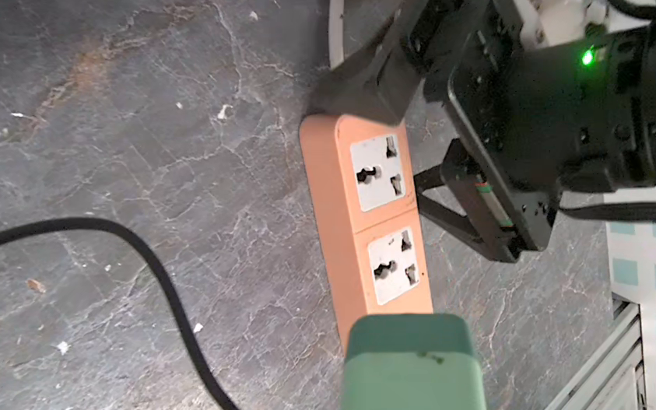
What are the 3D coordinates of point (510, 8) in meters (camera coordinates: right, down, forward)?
(0.079, -0.078, 0.217)

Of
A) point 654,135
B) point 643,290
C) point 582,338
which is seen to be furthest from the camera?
point 643,290

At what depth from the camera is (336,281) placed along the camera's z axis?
28.7 cm

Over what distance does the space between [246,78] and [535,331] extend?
12.48 inches

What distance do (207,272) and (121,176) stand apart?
5.4 centimetres

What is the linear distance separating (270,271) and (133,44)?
0.369 ft

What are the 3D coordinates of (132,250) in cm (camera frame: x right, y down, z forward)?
(-7.9, 1.9, 23.6)

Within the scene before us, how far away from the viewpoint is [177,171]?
24.6cm

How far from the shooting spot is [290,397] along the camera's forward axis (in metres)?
0.283

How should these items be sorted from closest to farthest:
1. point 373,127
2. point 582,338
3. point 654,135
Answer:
point 654,135
point 373,127
point 582,338

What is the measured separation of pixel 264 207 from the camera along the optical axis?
0.272 meters

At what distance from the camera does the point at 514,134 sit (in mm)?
201

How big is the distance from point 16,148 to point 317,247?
13.8 centimetres

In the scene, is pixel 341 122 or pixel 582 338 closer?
pixel 341 122

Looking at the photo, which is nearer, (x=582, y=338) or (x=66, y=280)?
(x=66, y=280)

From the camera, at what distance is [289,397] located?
0.282 m

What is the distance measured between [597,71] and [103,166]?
194mm

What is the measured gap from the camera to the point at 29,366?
0.707 ft

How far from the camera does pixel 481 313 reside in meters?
0.380

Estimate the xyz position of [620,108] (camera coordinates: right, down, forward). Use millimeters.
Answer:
(99, -31, 165)

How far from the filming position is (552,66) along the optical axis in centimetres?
19.4

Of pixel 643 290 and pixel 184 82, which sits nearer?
pixel 184 82

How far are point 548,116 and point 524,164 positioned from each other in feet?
0.064
